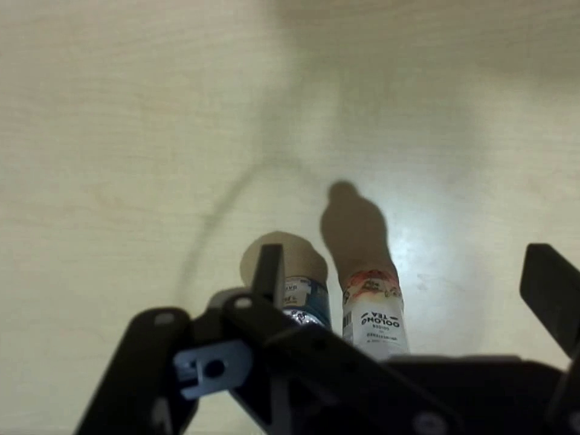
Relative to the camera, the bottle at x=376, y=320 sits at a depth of 41.0 cm.
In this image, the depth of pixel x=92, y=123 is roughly 47.1 cm.
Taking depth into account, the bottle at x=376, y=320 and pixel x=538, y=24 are 30.5 cm apart.
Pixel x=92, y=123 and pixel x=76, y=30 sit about 8.8 cm from each other.
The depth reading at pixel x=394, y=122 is 43.3 cm.
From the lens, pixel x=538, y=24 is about 38.1 cm away.
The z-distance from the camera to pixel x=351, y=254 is 49.7 cm.
